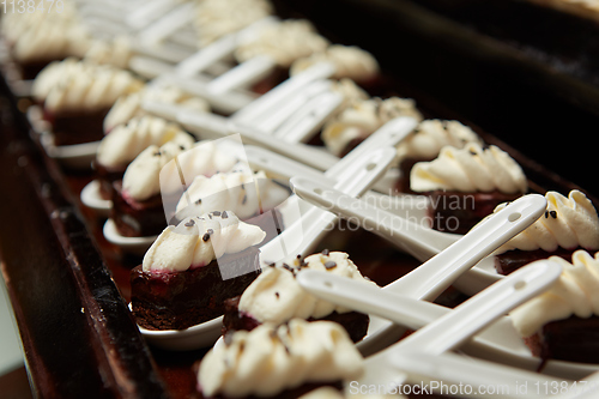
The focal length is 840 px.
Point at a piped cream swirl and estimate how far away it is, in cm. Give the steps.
Position in the image: (279, 360)
Endpoints: (198, 374), (355, 348)
Size in pixels = √((355 - 198)² + (374 - 348)²) = 159 px
Physical size ≈ 4.4 cm
Distance = focal length · physical size / size in pixels = 840 · 4.4 / 159 = 23.2 cm
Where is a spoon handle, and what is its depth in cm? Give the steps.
Position in the image: (483, 308)
Endpoints: (397, 349), (560, 265)
Size in pixels = √((560 - 397)² + (349 - 265)²) = 183 px
Physical size ≈ 5.3 cm
Distance = focal length · physical size / size in pixels = 840 · 5.3 / 183 = 24.3 cm
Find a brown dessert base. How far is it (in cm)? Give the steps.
Position in the image: (250, 322)
Endpoints: (224, 316), (368, 324)
Size in pixels = √((368 - 224)² + (324 - 316)²) = 144 px
Physical size ≈ 4.5 cm
Distance = focal length · physical size / size in pixels = 840 · 4.5 / 144 = 26.2 cm
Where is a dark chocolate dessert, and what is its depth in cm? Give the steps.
Position in the image: (194, 271)
Endpoints: (134, 315), (255, 227)
Size in pixels = √((255 - 134)² + (315 - 227)²) = 150 px
Physical size ≈ 5.1 cm
Distance = focal length · physical size / size in pixels = 840 · 5.1 / 150 = 28.6 cm
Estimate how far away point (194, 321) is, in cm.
28.5
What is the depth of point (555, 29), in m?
0.41
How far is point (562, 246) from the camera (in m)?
0.29
